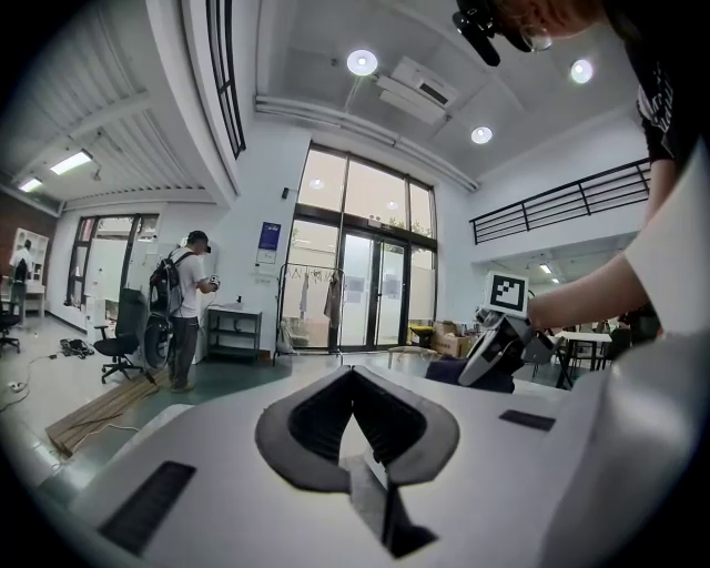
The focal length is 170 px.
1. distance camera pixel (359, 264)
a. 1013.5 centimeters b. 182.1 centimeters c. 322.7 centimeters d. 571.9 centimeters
c.
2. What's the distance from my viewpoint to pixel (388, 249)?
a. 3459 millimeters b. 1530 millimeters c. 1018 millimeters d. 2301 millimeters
a.
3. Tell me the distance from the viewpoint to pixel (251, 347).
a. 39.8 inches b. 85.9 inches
b.
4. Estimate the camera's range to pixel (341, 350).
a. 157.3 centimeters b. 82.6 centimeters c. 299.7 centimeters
c.
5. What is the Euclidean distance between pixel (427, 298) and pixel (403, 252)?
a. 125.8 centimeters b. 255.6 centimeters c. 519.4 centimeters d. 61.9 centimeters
a.
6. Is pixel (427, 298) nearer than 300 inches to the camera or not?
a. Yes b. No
a.
